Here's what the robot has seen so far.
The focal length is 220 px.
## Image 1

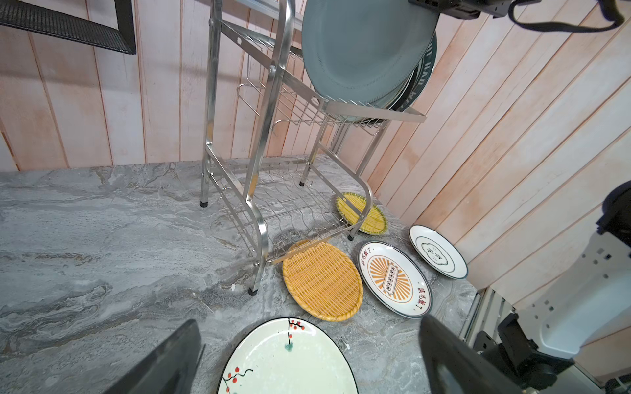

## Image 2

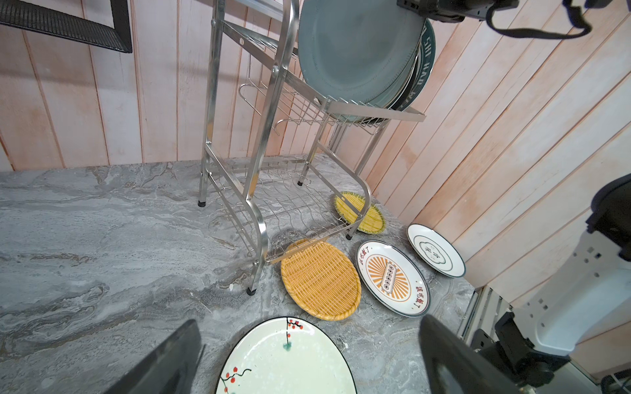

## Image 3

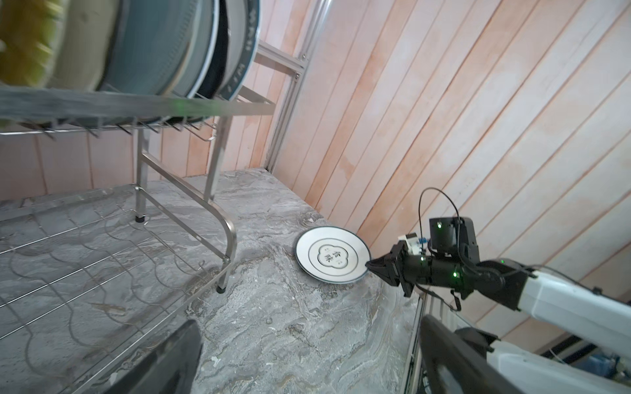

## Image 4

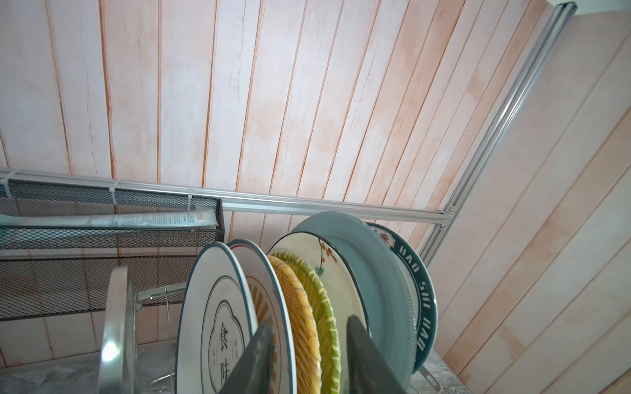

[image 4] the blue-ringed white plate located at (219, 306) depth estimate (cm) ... 19.9
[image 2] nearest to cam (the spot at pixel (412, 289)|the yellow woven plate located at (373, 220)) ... spot at pixel (412, 289)
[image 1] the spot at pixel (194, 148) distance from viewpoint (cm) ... 61.4
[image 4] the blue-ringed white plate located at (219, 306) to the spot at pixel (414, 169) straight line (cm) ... 62.6
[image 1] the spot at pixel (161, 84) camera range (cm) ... 48.9
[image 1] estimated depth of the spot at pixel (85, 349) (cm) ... 27.1
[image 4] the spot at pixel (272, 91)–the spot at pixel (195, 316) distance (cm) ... 37.2
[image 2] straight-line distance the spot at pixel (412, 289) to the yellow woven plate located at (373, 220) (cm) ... 21.4
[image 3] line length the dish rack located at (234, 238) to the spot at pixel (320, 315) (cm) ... 24.2
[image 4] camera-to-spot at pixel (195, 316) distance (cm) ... 23.4
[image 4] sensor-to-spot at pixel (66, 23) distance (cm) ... 29.3
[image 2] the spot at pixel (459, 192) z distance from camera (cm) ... 72.0
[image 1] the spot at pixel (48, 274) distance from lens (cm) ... 31.1
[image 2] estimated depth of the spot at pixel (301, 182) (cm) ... 70.8
